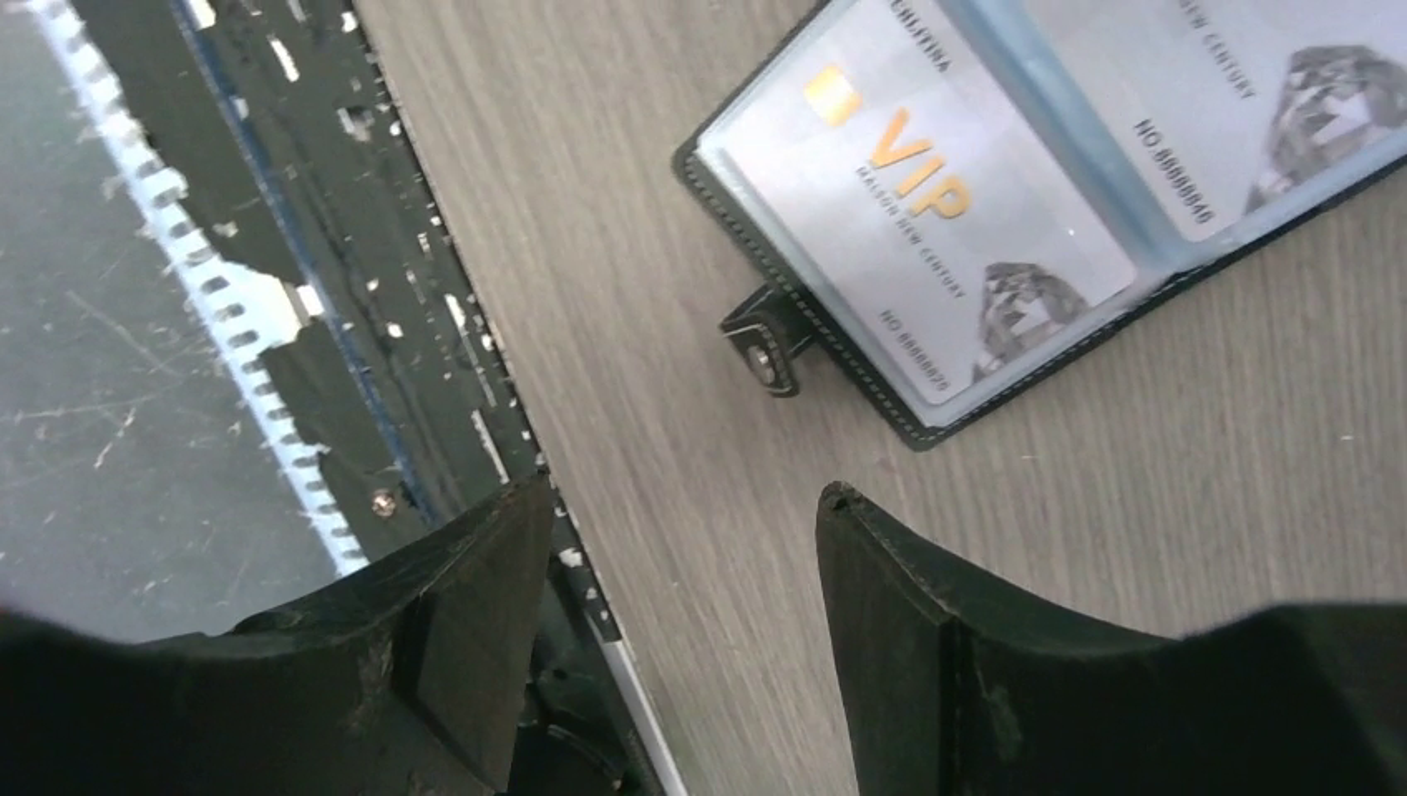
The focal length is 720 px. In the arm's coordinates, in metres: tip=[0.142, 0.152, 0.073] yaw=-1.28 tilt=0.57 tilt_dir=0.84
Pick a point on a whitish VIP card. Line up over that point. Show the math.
Whitish VIP card: at (886, 153)
Where the gripper would land: (758, 383)
Error right in the picture ≈ 0.032 m
Error up in the picture ≈ 0.065 m
Picture right, in the arm's axes = (cos(yaw), sin(yaw)) = (cos(-1.28), sin(-1.28)) = (0.287, -0.958)
Picture up, in the arm's axes = (-sin(yaw), cos(yaw)) = (0.958, 0.287)
Move = error right × picture right + error up × picture up = 0.032 × (0.287, -0.958) + 0.065 × (0.958, 0.287) = (0.071, -0.012) m
New position = tip + move = (0.142, 0.152) + (0.071, -0.012) = (0.213, 0.140) m
Length of the move = √(0.071² + (-0.012)²) = 0.072 m
Lined up to begin with (within 0.02 m)? 0.072 ≥ 0.02, so no
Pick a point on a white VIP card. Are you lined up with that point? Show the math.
White VIP card: at (1243, 90)
Where the gripper would land: (758, 383)
Error right in the picture ≈ 0.097 m
Error up in the picture ≈ 0.077 m
Picture right, in the arm's axes = (cos(yaw), sin(yaw)) = (cos(-1.28), sin(-1.28)) = (0.287, -0.958)
Picture up, in the arm's axes = (-sin(yaw), cos(yaw)) = (0.958, 0.287)
Move = error right × picture right + error up × picture up = 0.097 × (0.287, -0.958) + 0.077 × (0.958, 0.287) = (0.102, -0.071) m
New position = tip + move = (0.142, 0.152) + (0.102, -0.071) = (0.244, 0.081) m
Length of the move = √(0.102² + (-0.071)²) = 0.124 m
Lined up (within 0.02 m)? 0.124 ≥ 0.02, so no
